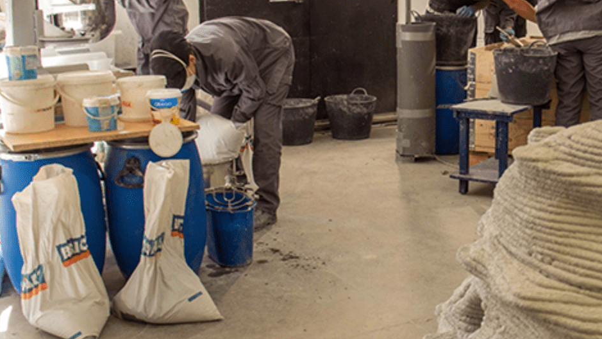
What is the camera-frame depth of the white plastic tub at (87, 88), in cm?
404.3
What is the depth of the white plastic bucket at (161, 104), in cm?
398.4
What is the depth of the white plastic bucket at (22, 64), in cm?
410.2
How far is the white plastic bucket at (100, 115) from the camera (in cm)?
387.1
